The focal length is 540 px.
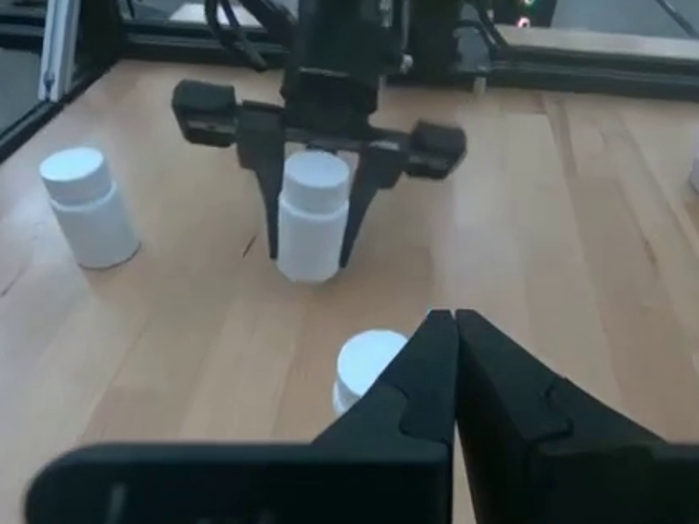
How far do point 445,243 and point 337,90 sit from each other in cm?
13.2

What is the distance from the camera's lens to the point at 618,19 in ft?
9.94

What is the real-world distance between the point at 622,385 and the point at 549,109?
0.34 metres

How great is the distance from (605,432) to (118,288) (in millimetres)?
345

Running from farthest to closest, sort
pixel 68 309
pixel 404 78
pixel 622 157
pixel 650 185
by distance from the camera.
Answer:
pixel 404 78
pixel 622 157
pixel 650 185
pixel 68 309

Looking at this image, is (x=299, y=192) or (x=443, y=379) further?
(x=299, y=192)

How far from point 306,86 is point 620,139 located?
0.33 metres

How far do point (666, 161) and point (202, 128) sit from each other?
39.9cm

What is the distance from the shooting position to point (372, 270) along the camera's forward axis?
36.5 cm

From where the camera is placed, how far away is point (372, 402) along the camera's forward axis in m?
0.07

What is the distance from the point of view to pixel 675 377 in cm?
29.4

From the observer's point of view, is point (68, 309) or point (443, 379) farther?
point (68, 309)

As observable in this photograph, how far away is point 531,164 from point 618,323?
0.18 meters

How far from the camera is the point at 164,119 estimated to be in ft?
1.71

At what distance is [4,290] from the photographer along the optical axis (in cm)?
35.7

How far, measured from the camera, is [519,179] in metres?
0.44

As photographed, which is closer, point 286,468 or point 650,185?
point 286,468

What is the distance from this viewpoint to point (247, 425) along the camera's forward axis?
0.28 meters

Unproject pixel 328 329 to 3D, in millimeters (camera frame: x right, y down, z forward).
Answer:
(-12, 41, 328)

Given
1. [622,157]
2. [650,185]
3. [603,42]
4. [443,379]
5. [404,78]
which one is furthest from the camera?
[603,42]

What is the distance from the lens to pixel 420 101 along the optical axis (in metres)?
0.55

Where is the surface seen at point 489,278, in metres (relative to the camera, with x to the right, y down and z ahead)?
(0.096, 0.011, 0.356)

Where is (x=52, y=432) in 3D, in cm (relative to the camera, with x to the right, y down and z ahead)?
(-14.8, 8.5, 28.2)
